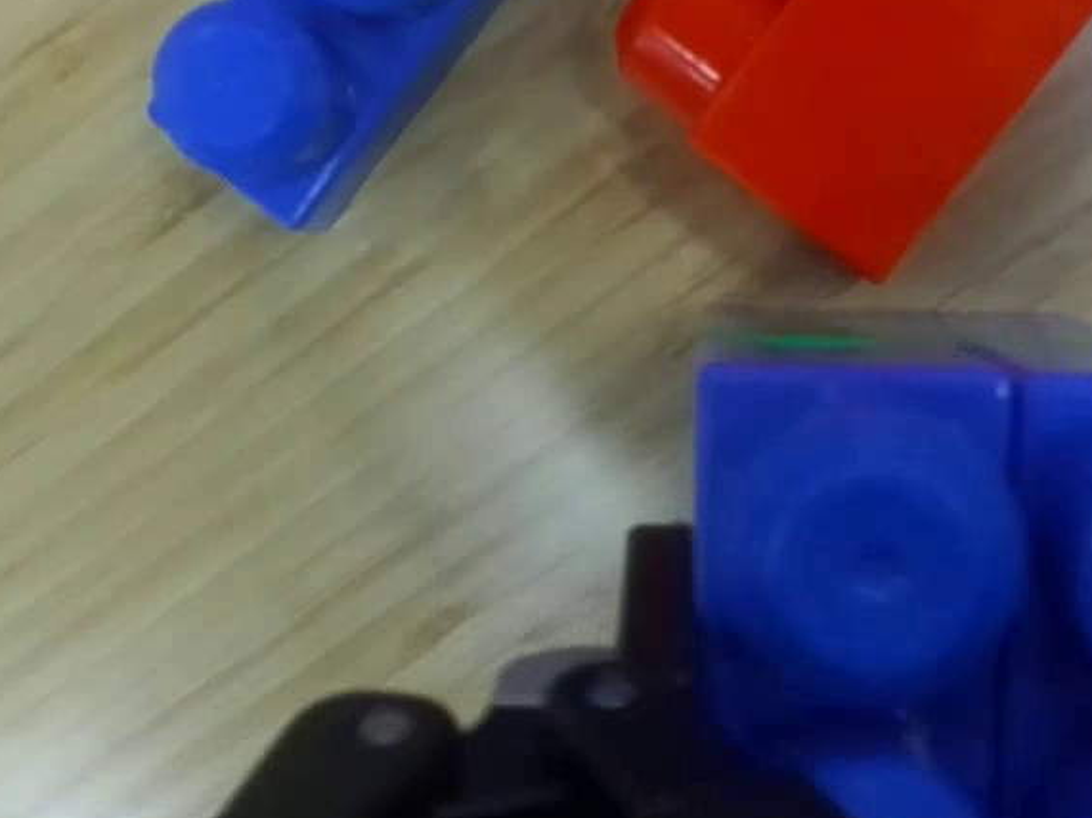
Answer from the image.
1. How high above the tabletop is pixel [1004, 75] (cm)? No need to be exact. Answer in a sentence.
Its height is 3 centimetres.
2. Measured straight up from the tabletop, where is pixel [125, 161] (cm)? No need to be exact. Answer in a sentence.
Its height is 0 centimetres.
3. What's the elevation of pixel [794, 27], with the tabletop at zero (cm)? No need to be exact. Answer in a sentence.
It's 3 centimetres up.
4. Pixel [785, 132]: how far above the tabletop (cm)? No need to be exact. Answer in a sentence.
It's 3 centimetres up.
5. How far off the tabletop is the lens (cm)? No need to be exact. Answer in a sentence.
It's 25 centimetres up.
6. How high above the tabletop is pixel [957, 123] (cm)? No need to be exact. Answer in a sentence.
Its height is 3 centimetres.
